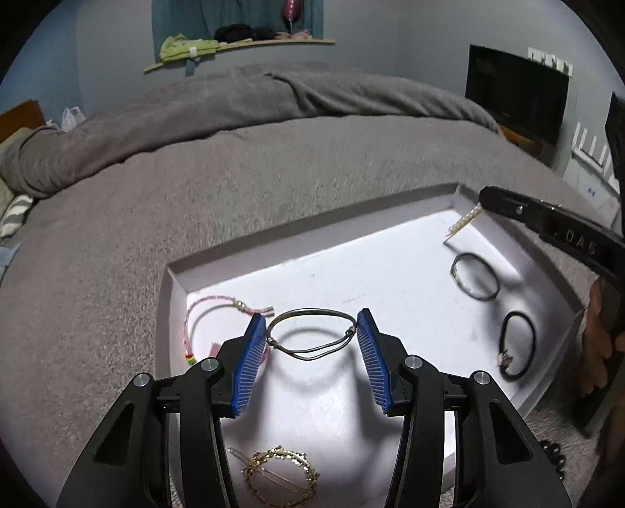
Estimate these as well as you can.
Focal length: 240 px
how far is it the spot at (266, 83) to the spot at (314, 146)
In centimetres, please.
29.7 centimetres
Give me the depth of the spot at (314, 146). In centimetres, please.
37.1 centimetres
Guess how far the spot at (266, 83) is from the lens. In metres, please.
0.480 metres
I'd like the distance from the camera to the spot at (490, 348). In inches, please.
5.1 inches
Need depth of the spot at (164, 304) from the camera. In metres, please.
0.139 metres
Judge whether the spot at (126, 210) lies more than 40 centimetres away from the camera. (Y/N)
N
